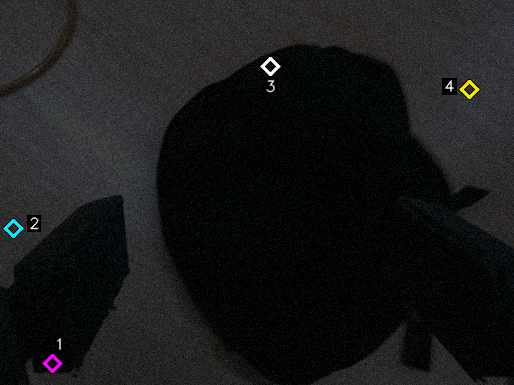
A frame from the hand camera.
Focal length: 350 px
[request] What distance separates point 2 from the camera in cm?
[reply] 19.5
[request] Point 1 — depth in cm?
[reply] 6.6
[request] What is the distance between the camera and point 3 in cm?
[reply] 17.9
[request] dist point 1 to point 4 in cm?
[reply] 36.9
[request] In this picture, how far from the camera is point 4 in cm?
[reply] 32.7
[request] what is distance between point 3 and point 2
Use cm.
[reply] 17.6
